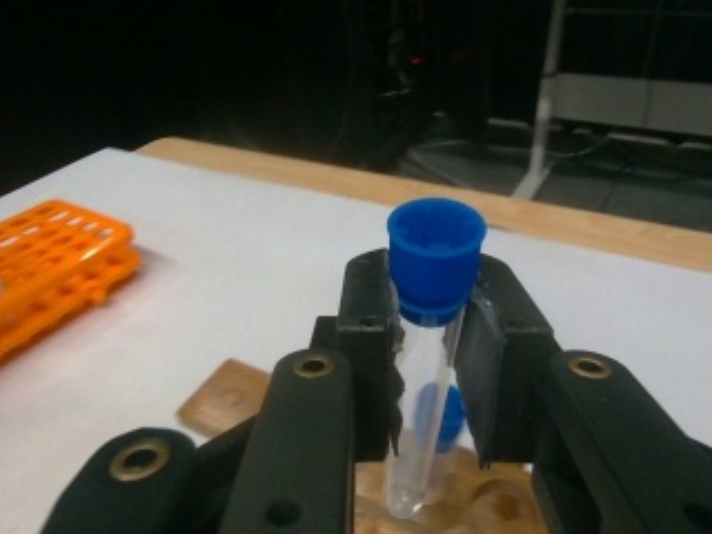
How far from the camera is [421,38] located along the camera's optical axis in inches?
80.71

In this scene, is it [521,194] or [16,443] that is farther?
[521,194]

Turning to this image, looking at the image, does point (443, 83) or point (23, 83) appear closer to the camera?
point (23, 83)

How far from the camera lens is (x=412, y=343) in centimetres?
8.3

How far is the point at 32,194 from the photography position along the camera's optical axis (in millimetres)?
591

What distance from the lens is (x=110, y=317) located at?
1.298ft

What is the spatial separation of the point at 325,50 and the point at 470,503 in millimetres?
1559

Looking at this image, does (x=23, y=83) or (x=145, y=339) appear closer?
(x=145, y=339)

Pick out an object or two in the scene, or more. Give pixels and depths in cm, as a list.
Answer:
- blue cap (434,261): 6.6 cm
- wooden rack (228,401): 20.9 cm

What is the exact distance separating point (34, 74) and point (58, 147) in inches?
6.91

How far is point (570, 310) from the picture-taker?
353mm

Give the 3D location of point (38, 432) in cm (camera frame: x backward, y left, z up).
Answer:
(-31.1, 20.0, -10.5)

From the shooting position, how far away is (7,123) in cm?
113.3

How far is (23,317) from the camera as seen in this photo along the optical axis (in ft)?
1.209

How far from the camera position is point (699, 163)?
69.40 inches

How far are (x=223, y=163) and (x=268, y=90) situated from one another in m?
1.076

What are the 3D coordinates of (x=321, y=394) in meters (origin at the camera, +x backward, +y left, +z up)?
(-0.062, 0.004, -0.016)

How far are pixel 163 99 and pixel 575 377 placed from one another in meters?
1.703
